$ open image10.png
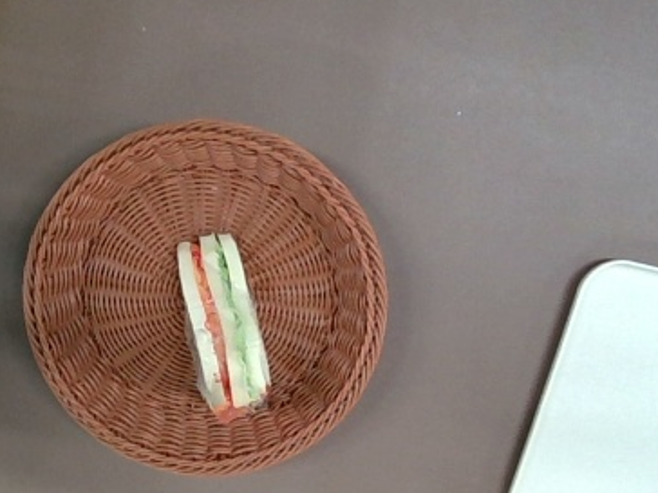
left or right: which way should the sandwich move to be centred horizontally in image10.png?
right
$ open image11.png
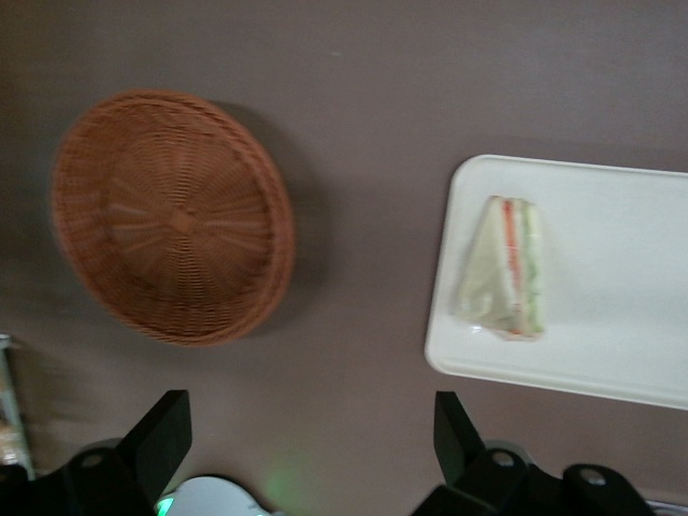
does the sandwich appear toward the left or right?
right
